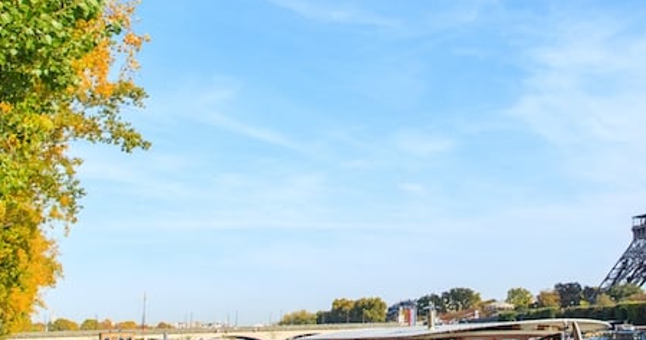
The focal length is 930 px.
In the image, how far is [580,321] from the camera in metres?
18.6

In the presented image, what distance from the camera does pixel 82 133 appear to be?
2663 centimetres

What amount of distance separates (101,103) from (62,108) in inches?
69.3

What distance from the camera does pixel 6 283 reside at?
139 feet

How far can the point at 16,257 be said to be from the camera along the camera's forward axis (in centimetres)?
4053

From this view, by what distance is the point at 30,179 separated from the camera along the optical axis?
26.8 meters

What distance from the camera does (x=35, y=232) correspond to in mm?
36617

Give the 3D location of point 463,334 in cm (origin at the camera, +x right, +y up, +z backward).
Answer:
(292, -342, -1895)

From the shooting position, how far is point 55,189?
2843 centimetres

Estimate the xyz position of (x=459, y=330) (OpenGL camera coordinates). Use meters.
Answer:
(2.80, -3.29, -18.73)

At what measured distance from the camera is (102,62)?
26.1 m

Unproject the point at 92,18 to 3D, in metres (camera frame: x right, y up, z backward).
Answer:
(-3.35, 2.22, -14.02)

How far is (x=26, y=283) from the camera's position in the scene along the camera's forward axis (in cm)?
4493
